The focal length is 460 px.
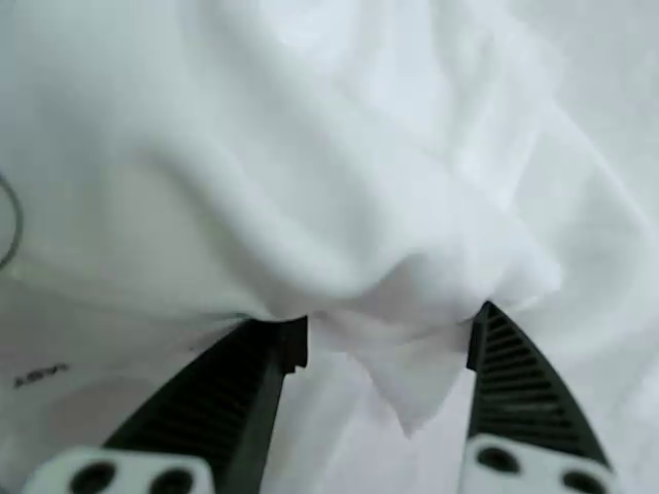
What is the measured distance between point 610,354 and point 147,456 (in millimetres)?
118

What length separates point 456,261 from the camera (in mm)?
143

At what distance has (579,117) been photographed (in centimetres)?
11.9

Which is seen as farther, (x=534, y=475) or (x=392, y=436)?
(x=392, y=436)

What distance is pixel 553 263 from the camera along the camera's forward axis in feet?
0.44

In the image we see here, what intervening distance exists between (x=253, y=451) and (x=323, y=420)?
3.5cm

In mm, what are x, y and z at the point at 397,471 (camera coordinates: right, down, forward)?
(21, 68, 142)

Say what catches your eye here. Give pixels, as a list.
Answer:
- white shirt [340, 174]

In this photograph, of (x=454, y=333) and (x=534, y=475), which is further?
(x=454, y=333)

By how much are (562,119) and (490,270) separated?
0.05 m

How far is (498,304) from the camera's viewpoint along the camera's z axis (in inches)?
6.08

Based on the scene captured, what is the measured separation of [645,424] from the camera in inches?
5.15

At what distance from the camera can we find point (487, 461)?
0.09m

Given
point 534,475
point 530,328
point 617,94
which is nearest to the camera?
point 534,475

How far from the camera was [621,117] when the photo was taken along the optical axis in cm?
11.5

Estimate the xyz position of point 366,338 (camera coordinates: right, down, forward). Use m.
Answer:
(0.012, 0.031, 0.157)

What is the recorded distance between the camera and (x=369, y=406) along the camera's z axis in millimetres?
139

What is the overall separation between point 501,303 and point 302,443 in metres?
0.08
